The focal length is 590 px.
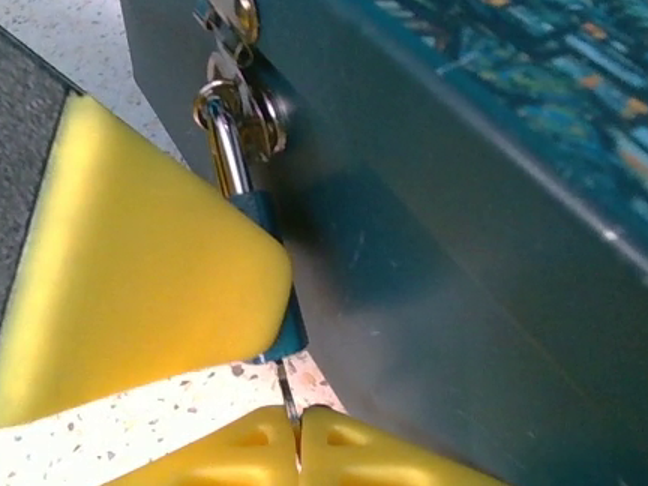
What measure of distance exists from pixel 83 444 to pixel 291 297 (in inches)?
4.28

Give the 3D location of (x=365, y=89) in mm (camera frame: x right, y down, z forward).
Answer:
(4, -17, 63)

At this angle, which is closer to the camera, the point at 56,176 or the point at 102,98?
the point at 56,176

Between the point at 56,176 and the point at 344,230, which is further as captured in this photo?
the point at 344,230

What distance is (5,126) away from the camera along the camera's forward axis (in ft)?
0.172

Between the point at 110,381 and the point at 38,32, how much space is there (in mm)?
258

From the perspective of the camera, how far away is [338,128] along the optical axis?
2.86 inches

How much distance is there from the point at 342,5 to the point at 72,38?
0.779ft

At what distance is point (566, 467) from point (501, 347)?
0.013 meters

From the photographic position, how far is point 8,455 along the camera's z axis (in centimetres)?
16.6

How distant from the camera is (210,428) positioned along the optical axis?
15.8 cm

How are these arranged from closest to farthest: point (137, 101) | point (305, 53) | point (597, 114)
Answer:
point (597, 114) < point (305, 53) < point (137, 101)

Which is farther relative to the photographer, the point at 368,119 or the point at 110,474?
the point at 110,474

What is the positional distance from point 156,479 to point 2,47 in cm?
5.0

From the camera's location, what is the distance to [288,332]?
3.47 inches

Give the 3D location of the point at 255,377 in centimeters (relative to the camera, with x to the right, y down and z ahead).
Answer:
(-1.9, 3.7, 16.2)

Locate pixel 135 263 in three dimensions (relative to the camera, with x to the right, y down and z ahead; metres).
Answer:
(-0.020, 0.002, 0.062)

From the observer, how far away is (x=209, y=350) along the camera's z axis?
7.4 cm

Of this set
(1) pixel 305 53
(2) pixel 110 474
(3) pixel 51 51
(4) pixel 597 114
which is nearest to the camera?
(4) pixel 597 114

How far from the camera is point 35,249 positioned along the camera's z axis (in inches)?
2.15

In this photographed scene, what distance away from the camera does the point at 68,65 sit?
24.9 cm

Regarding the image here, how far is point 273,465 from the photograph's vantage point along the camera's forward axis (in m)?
0.073

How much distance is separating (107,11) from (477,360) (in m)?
0.256
